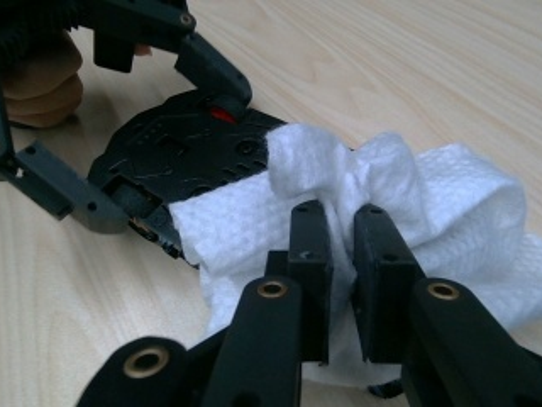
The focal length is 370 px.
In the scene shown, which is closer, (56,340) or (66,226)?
(56,340)

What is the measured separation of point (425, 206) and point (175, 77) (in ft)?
0.64

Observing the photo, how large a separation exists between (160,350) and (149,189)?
9.4cm

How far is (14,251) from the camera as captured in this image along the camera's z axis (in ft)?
0.58

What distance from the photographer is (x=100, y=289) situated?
0.522ft

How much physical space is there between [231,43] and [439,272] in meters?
0.22

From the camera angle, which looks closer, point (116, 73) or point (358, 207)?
point (358, 207)

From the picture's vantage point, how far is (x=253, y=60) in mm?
244

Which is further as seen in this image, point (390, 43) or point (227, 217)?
point (390, 43)

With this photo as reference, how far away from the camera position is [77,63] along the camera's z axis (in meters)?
0.20

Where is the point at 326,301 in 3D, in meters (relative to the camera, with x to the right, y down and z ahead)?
(0.011, 0.020, 0.073)

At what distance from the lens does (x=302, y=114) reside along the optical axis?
0.20 metres

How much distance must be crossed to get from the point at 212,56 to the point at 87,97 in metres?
0.11

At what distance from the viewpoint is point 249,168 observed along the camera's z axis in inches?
5.82

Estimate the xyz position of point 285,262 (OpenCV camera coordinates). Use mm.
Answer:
(3, 13, 85)

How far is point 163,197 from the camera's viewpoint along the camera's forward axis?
0.462ft

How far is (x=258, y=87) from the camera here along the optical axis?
226mm
